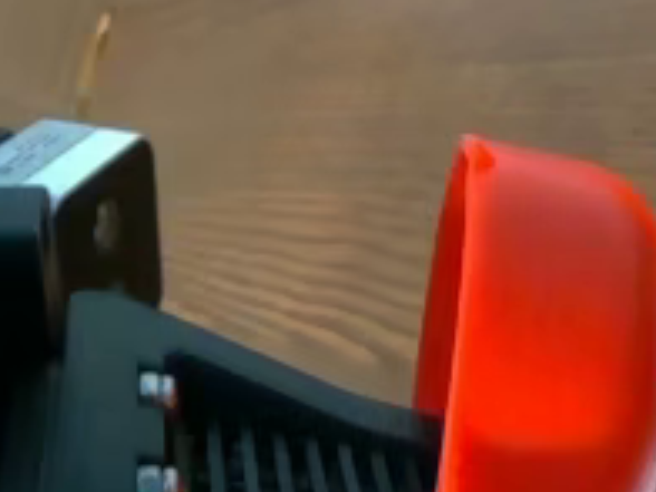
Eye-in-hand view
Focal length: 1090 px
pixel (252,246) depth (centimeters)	61.6
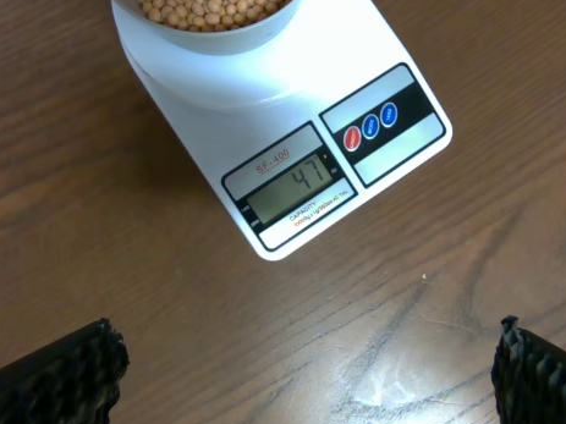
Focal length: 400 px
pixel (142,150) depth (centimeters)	26.8
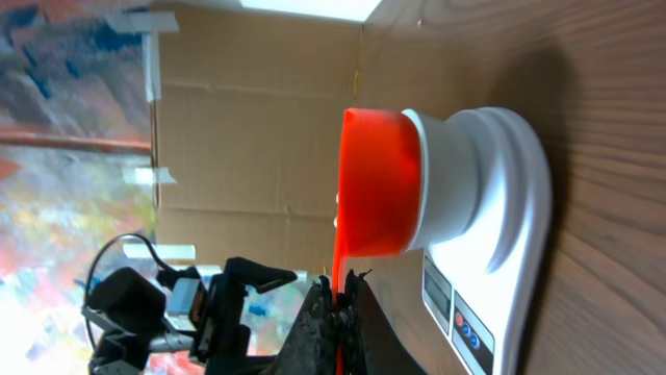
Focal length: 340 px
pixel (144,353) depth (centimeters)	41.5
